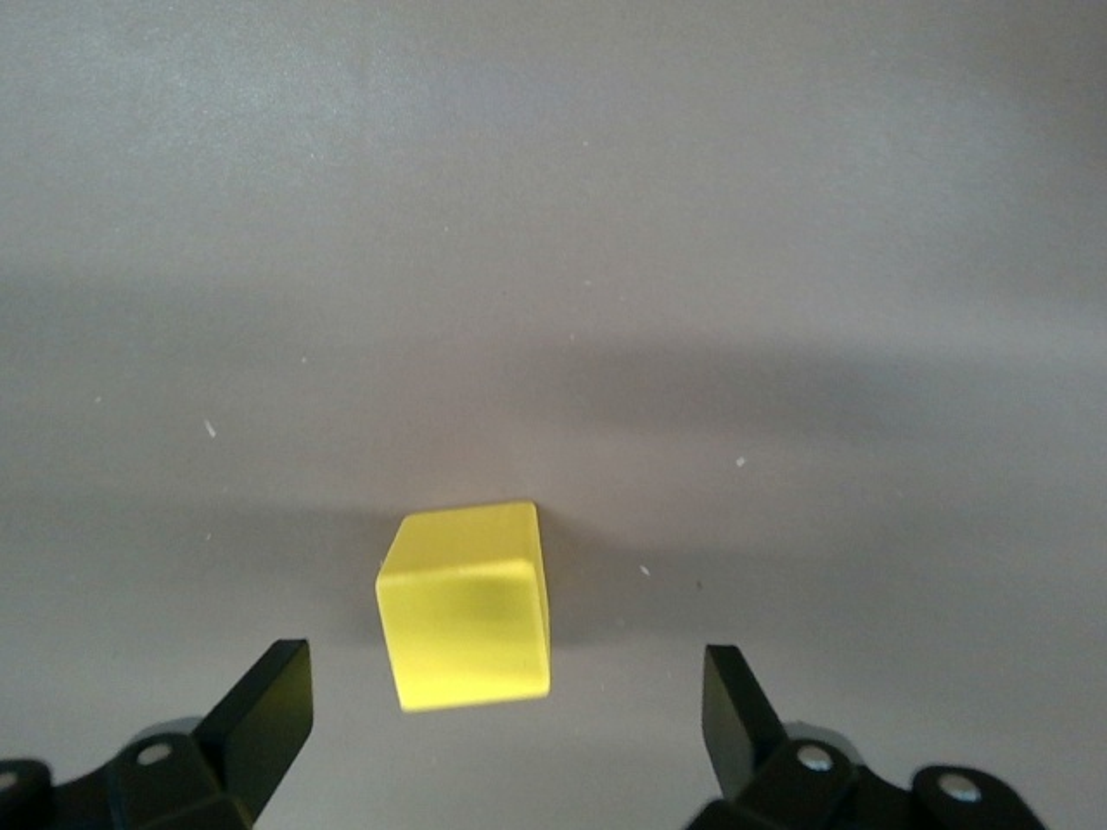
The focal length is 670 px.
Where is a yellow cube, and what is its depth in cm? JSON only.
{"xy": [462, 604], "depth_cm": 20.7}
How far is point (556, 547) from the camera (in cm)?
25.3
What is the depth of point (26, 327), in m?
0.225
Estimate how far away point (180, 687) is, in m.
0.267
